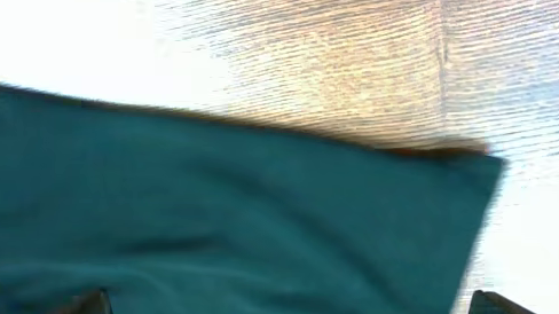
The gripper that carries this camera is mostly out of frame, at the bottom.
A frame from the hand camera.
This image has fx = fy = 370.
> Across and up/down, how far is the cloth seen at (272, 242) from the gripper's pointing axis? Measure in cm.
left by 1.7; down by 6.7
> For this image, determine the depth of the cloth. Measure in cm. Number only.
23.4
